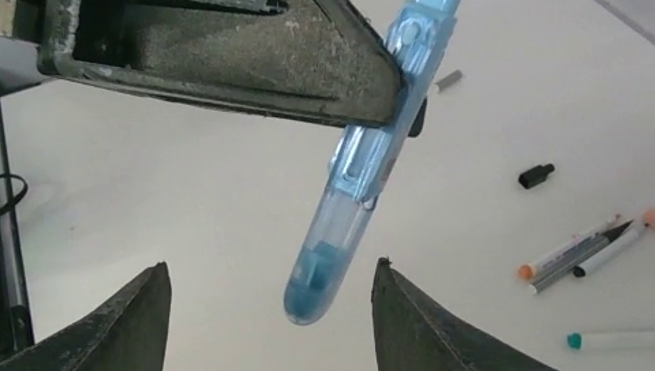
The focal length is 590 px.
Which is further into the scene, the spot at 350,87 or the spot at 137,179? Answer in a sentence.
Of the two, the spot at 350,87 and the spot at 137,179, the farther is the spot at 137,179.
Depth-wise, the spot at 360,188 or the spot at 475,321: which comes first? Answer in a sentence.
Looking at the spot at 360,188 and the spot at 475,321, what sits nearer the lens is the spot at 360,188.
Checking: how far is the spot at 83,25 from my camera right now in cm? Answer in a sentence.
The spot at 83,25 has a depth from the camera of 13.9 centimeters.
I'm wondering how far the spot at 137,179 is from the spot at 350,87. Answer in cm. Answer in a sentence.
From the spot at 350,87 to the spot at 137,179 it is 48.1 centimeters.
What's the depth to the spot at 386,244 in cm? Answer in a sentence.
The distance between the camera and the spot at 386,244 comes out to 52.0 centimeters.
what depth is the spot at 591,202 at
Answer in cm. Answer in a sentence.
The distance between the camera and the spot at 591,202 comes out to 54.6 centimeters.
